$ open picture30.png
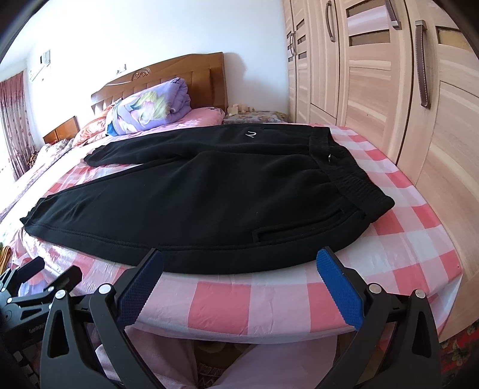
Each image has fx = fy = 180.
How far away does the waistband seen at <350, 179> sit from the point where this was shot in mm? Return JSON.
{"value_mm": 254}

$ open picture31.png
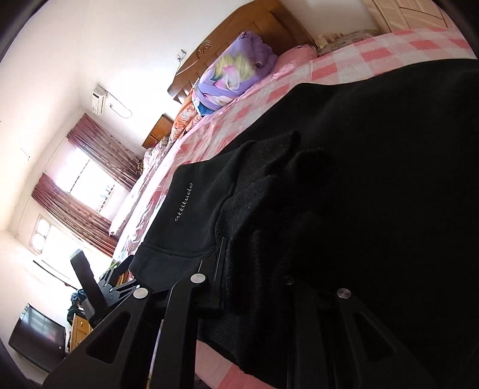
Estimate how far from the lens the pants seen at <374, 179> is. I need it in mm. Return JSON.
{"value_mm": 119}

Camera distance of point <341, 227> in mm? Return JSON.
{"value_mm": 124}

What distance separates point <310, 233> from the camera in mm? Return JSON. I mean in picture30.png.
{"value_mm": 201}

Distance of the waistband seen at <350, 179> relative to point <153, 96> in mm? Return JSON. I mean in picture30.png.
{"value_mm": 1405}

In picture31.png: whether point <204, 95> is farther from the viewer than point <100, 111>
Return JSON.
{"value": false}

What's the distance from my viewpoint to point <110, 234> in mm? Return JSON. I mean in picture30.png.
{"value_mm": 236}

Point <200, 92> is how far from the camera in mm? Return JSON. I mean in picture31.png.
{"value_mm": 1233}

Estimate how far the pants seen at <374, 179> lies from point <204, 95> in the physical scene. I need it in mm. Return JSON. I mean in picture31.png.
{"value_mm": 1401}

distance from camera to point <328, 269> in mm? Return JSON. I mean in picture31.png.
{"value_mm": 116}

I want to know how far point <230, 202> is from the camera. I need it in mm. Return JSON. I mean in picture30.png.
{"value_mm": 258}

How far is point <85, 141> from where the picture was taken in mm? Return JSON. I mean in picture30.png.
{"value_mm": 1334}

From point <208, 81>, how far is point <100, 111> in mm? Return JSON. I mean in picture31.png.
{"value_mm": 3635}

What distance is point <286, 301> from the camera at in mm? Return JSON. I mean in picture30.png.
{"value_mm": 156}

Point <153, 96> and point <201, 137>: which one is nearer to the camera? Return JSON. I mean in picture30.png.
{"value": "point <201, 137>"}

